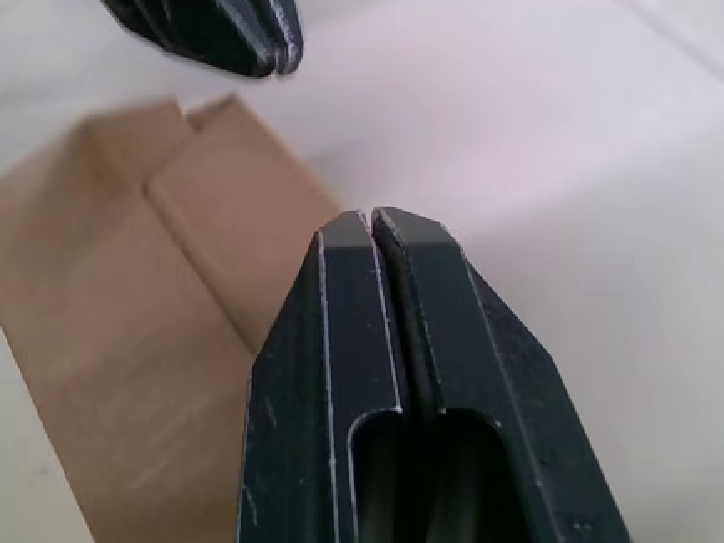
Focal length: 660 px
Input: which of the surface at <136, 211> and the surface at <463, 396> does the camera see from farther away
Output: the surface at <136, 211>
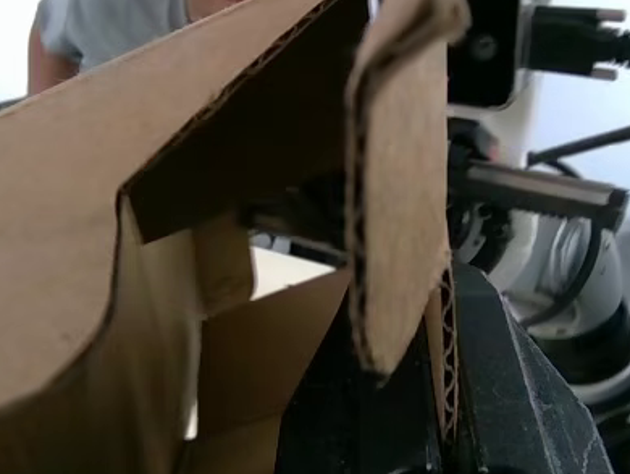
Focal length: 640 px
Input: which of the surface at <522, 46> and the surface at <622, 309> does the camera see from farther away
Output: the surface at <622, 309>
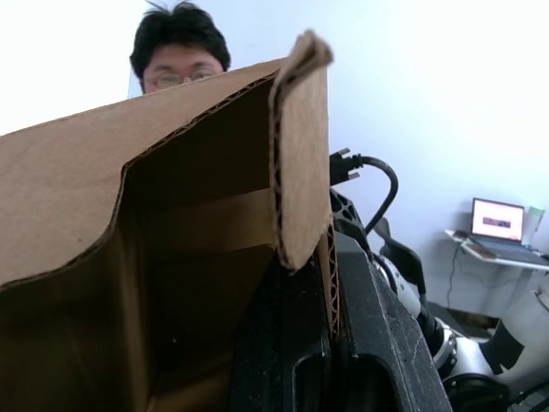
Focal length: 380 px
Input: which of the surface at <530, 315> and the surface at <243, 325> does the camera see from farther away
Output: the surface at <530, 315>
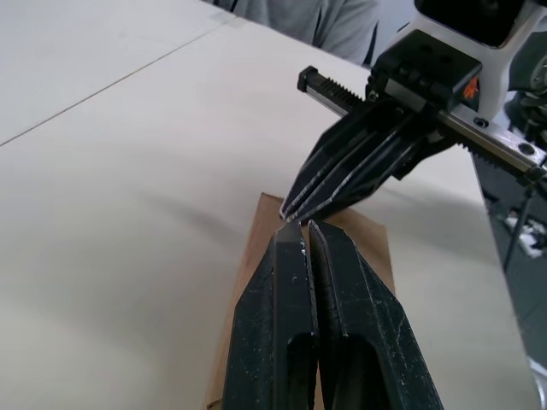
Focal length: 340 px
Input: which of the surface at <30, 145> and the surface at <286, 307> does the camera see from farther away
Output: the surface at <30, 145>
